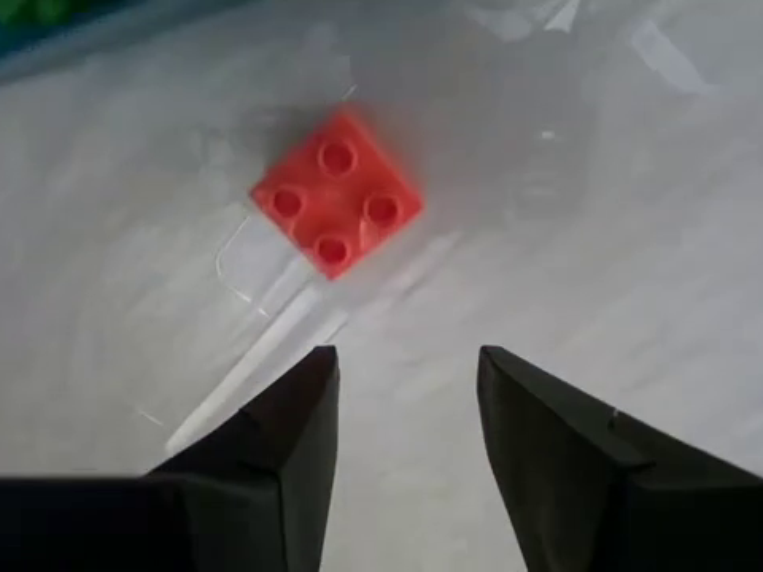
Width-wise, the four-stud orange block at (337, 189) comes in at 3.2 cm.
The four-stud orange block at (337, 189) is at a depth of 13.0 cm.
